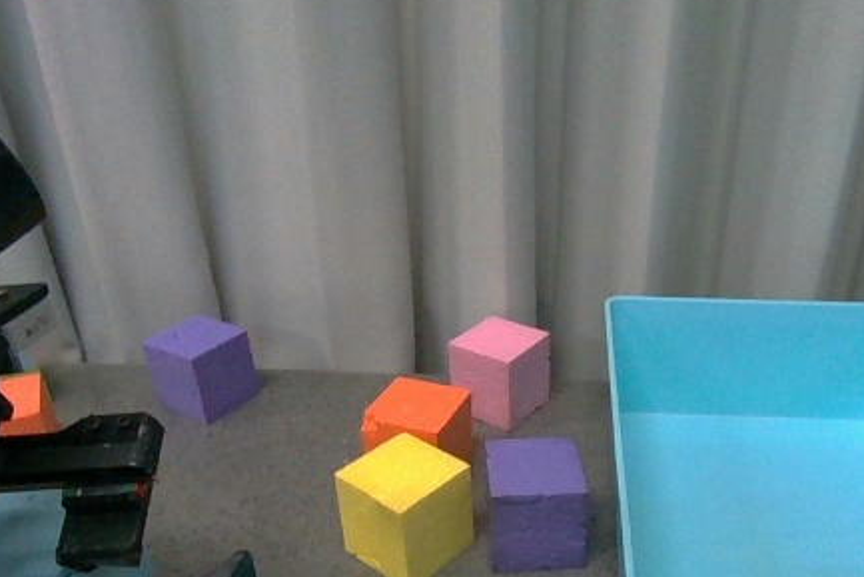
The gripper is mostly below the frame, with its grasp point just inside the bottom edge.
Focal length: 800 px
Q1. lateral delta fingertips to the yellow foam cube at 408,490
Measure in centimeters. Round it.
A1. 6 cm left to line up with the yellow foam cube at 408,490.

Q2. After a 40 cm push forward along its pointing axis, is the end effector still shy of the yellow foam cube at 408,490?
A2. no

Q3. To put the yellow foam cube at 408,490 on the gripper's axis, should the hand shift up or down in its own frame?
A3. In the gripper's own frame, pointing straight at the yellow foam cube at 408,490 requires the gripper to move down.

